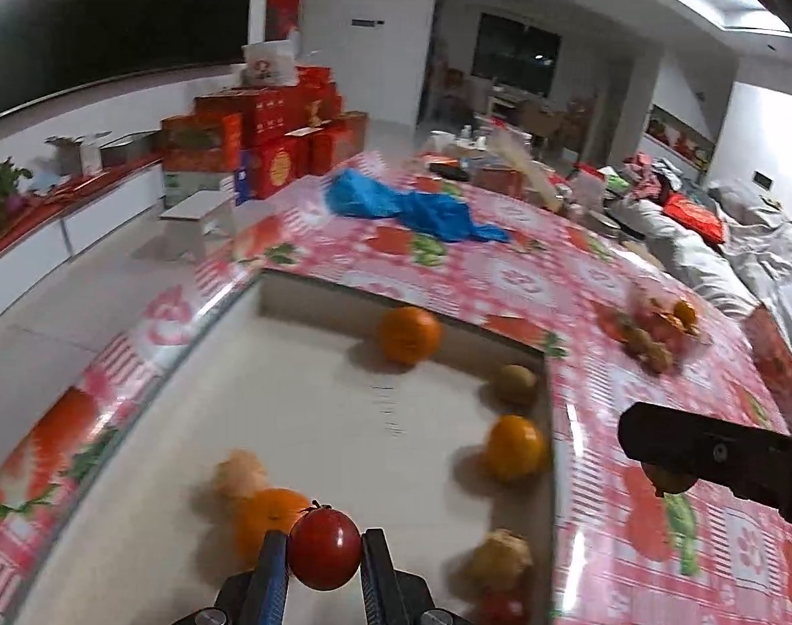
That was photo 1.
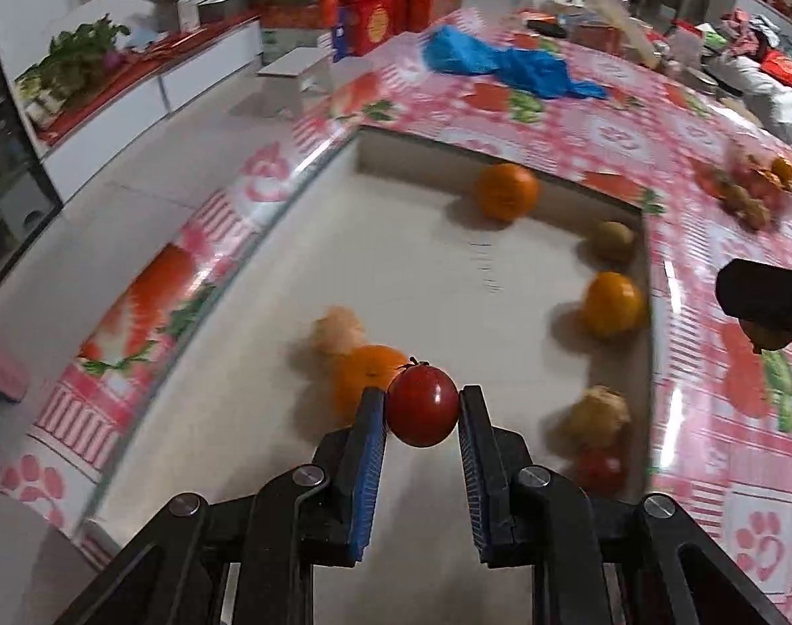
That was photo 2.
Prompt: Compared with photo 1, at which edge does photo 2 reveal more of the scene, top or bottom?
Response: bottom

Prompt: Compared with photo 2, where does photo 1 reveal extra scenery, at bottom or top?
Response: top

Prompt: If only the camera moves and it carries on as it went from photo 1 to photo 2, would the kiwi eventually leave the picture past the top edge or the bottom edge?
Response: the top edge

